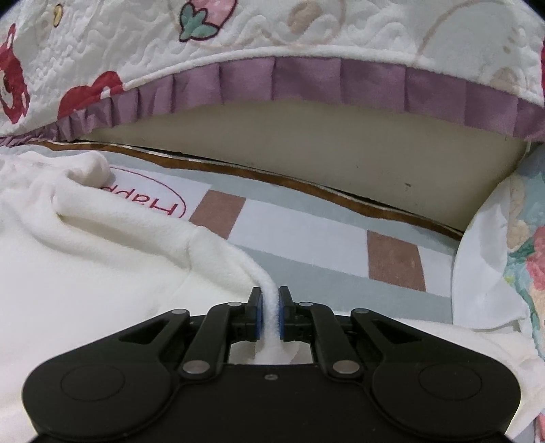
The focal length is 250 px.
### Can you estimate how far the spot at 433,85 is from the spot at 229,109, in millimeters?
~207 mm

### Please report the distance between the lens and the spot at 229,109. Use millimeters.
~246 mm

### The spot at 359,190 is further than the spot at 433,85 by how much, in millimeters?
~127 mm

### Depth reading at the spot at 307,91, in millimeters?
~213 mm

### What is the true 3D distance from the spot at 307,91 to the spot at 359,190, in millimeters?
~136 mm

